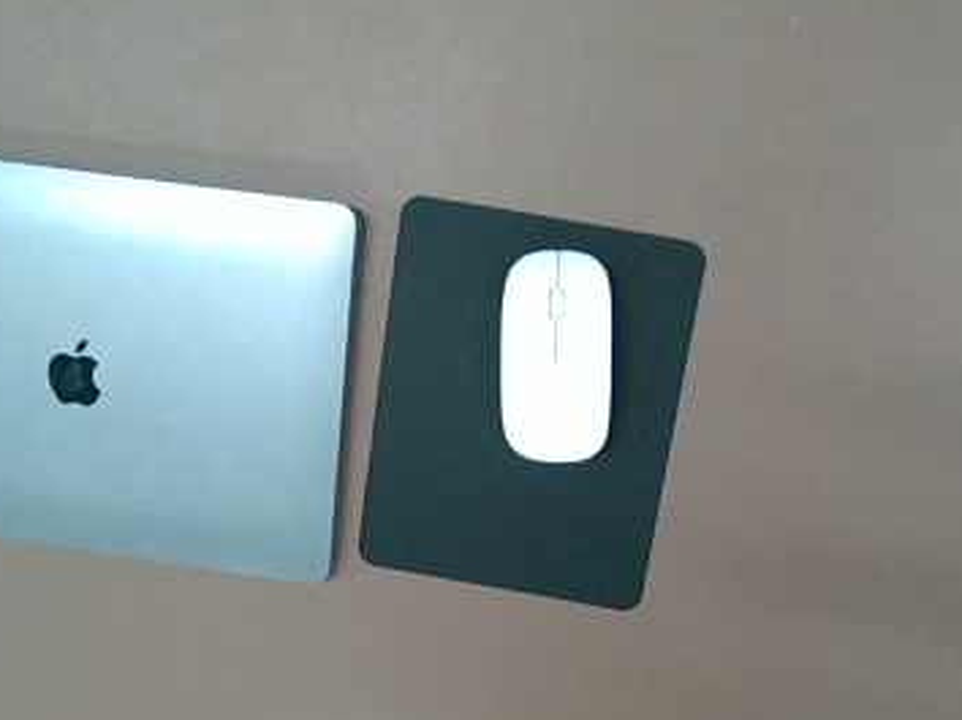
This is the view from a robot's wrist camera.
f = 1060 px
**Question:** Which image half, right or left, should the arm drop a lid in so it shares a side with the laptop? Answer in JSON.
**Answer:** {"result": "left"}

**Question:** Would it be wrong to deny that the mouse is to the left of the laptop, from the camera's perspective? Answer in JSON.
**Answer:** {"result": "no"}

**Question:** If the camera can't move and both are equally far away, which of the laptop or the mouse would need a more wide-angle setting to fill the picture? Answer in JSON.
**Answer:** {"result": "the laptop"}

